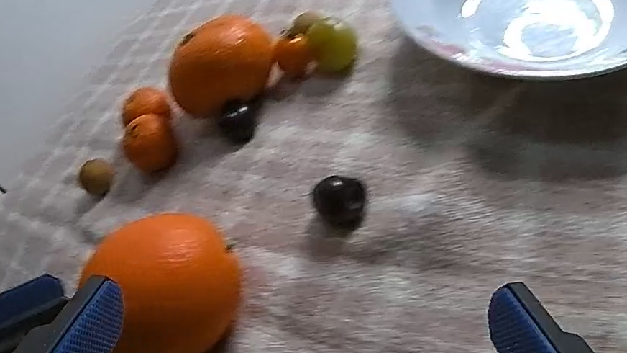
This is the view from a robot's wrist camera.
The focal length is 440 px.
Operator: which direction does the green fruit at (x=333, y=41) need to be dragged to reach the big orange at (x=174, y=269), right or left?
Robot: Left
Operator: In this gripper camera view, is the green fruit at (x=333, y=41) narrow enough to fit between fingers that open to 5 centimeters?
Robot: Yes
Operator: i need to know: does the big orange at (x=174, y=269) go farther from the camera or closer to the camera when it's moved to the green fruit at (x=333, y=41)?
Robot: Farther
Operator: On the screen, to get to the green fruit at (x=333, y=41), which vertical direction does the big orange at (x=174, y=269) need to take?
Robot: Up
